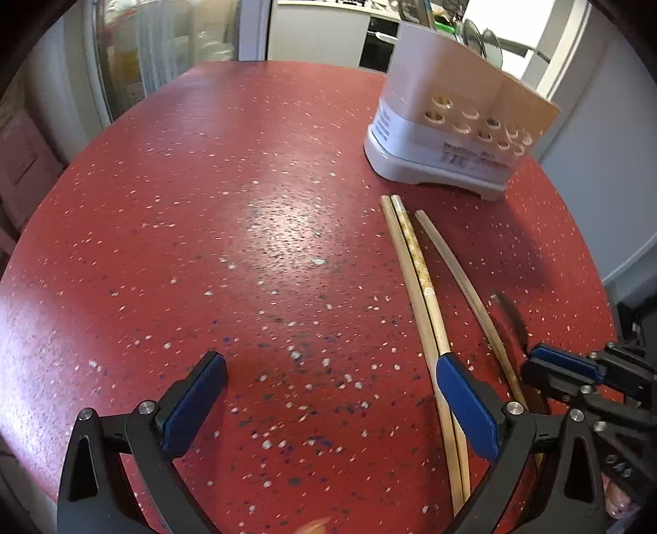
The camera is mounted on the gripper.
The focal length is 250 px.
the spoon at <513, 316> to the single chopstick at <456, 267> straight line: 1.9 inches
the red speckled table at <246, 229> depth: 4.7 inches
point <252, 224> distance from the red speckled table at <246, 229>: 0.2 inches
distance from camera to point <252, 224>: 4.8 inches
point <449, 232> depth: 5.6 inches
distance from camera to point <245, 235>: 4.6 inches
point <183, 471> vs the spoon at <513, 316> nearer: point <183, 471>
the single chopstick at <456, 267> z distance from camera: 5.0 inches
